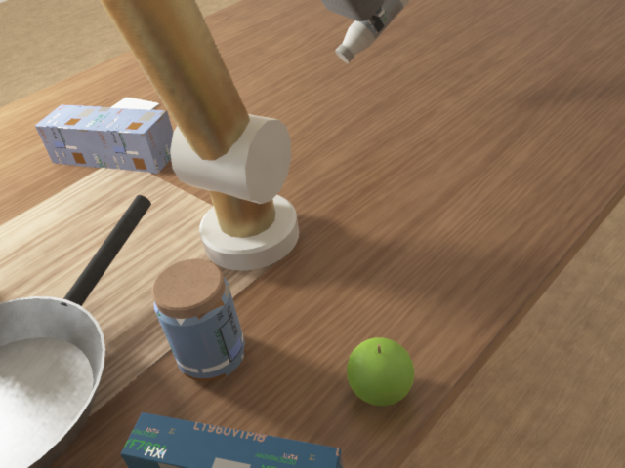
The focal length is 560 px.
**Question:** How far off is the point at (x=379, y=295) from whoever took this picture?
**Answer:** 647 mm

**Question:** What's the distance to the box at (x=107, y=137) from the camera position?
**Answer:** 878 mm

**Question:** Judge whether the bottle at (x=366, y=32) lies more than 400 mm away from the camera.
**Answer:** yes

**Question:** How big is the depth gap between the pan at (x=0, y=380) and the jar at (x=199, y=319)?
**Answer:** 82 mm

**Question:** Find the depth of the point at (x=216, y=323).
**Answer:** 529 mm

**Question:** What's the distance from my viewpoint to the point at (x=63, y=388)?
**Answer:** 583 mm

